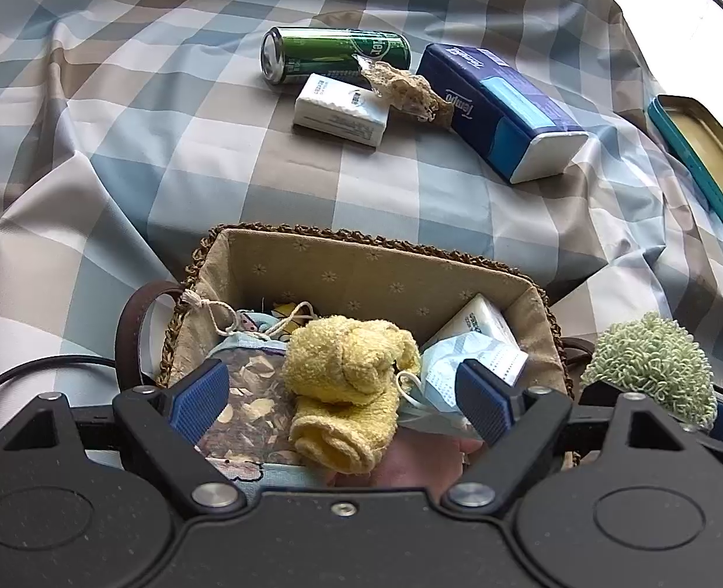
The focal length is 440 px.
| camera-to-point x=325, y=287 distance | 28.6 centimetres |
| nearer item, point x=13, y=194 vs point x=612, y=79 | Point x=13, y=194 |
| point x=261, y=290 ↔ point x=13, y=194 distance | 20.5 centimetres |
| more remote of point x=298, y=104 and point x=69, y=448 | Point x=298, y=104 |
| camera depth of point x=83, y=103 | 29.0 centimetres |
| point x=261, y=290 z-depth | 28.0 centimetres |
